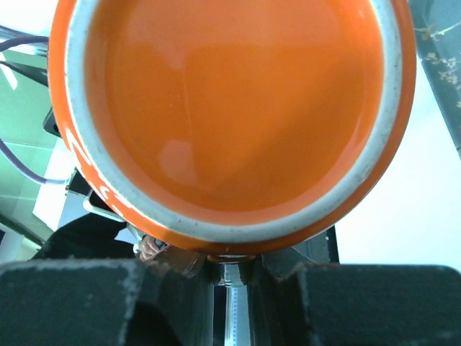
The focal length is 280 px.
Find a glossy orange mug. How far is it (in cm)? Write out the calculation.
Pixel: (231, 125)
Opposite edges: (58, 126), (405, 126)
Span in the image = 405 - 58 = 347 px
True span: about 9.3 cm
Depth = focal length * true span / span in the image = 280 * 9.3 / 347 = 7.5 cm
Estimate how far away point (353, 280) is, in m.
0.033
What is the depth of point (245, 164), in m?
0.083
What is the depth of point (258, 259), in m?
0.075
